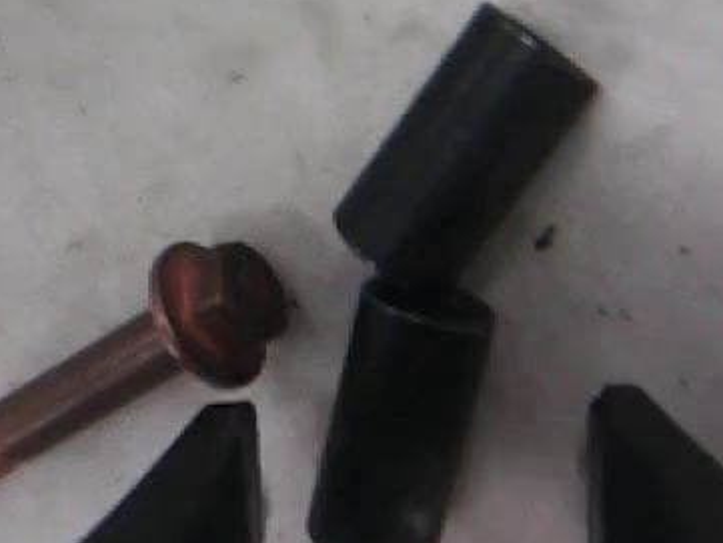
1. camera to the bolt at (71, 403) distance pls
I need it in cm. Format: JSON
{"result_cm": 13.7}
2. distance from camera to the point at (533, 243) in cm? Format: JSON
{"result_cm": 12.5}
3. Camera distance of the point at (247, 287) in cm? Format: JSON
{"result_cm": 12.8}
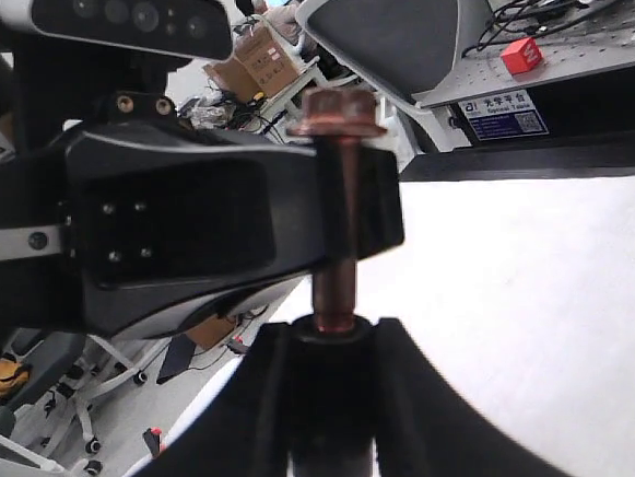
4. camera to the red block at (519, 55) distance pls
I need it in cm. Format: JSON
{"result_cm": 63.9}
5. distance from camera to the grey office chair at (391, 27) in cm? Format: JSON
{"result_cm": 117.0}
6. Camera distance of the sleeve at (328, 417) in cm? Format: JSON
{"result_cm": 10.8}
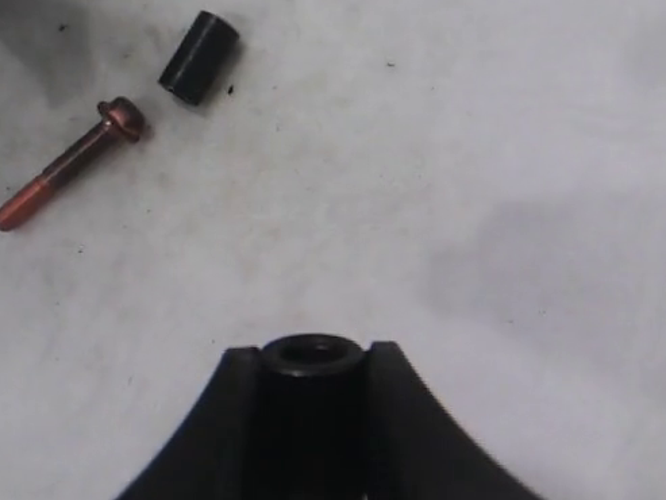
7. camera to the point at (493, 346) distance pls
I need it in cm. Format: JSON
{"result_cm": 23.8}
8. distance from camera to the black sleeve at (310, 416) in cm? Format: JSON
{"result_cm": 10.3}
9. Camera distance of the point at (519, 3) in cm? Format: JSON
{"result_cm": 23.7}
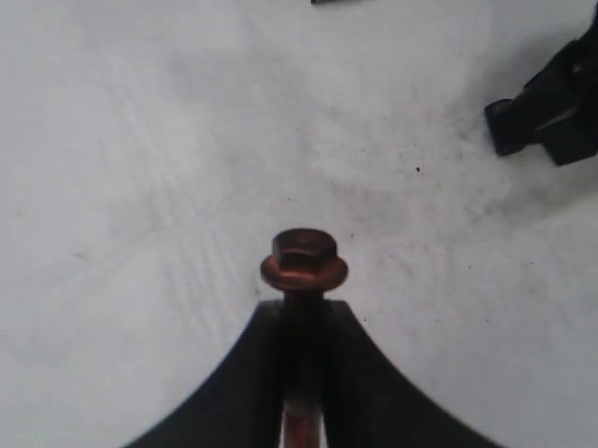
10. camera to the point at (315, 347) distance pls
I need it in cm. Format: JSON
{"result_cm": 10.5}
11. distance from camera to the copper-coloured hex bolt at (304, 266) in cm? Format: JSON
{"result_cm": 10.2}
12. Camera distance of the point at (339, 396) in cm? Format: JSON
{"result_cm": 8.1}
